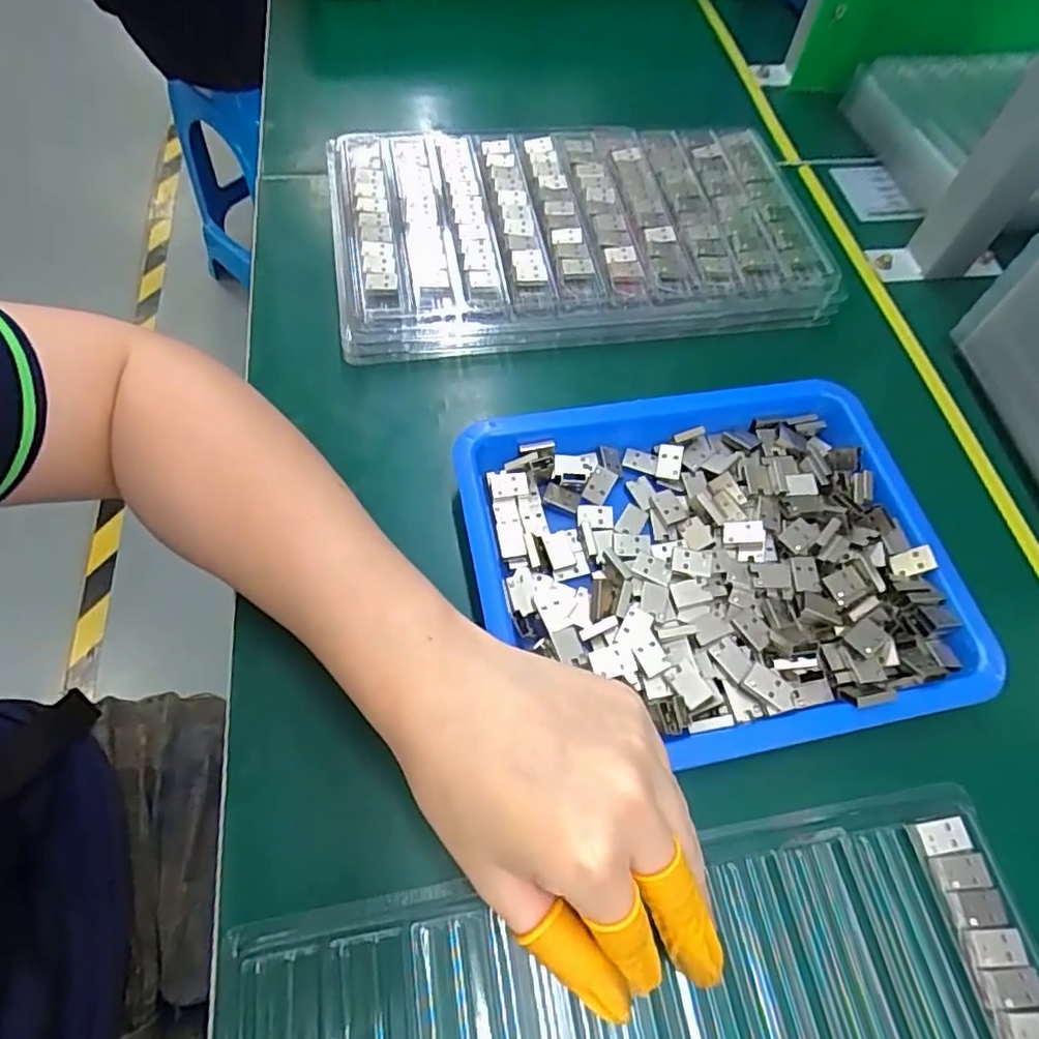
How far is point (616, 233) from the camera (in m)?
0.379
